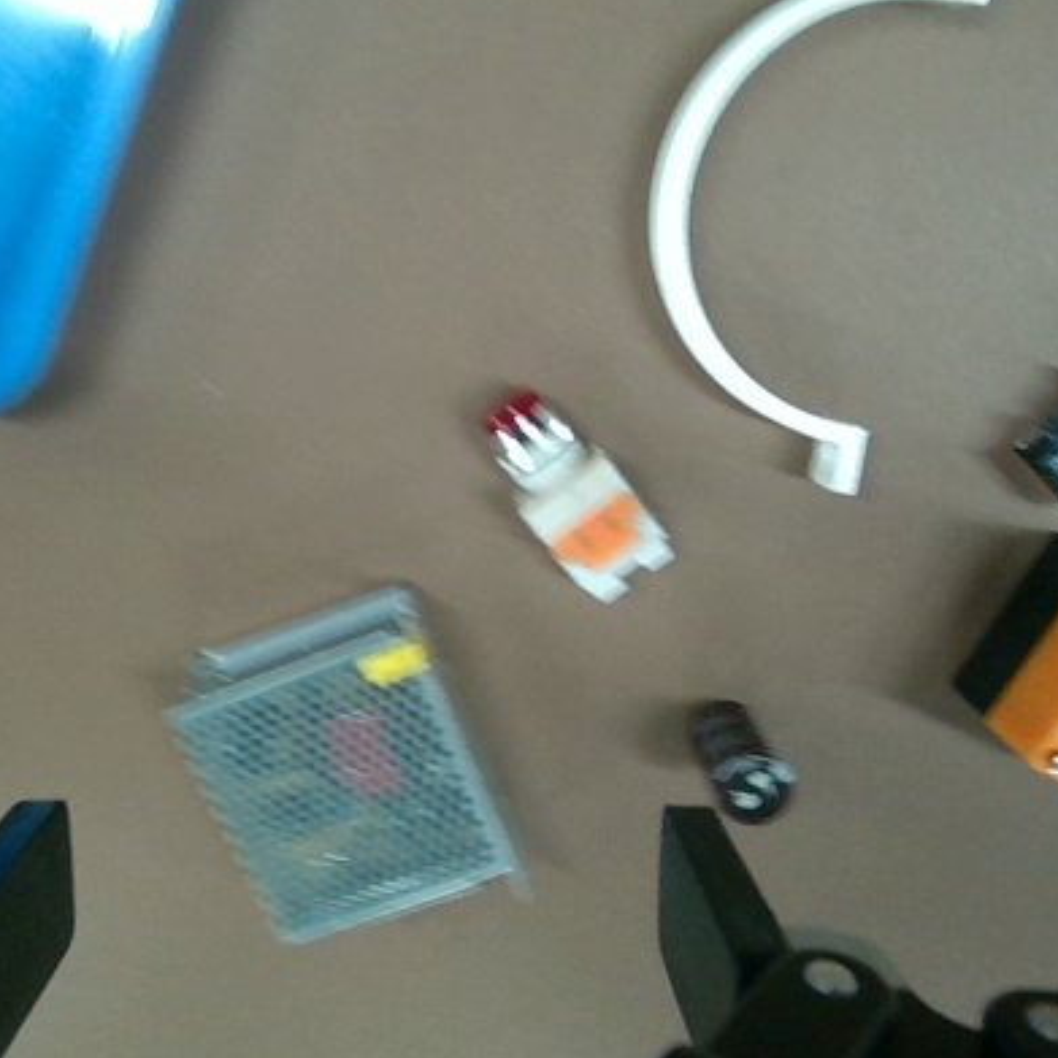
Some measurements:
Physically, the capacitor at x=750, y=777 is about 0.049 m in length.
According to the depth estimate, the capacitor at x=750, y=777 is 0.384 m from the camera.
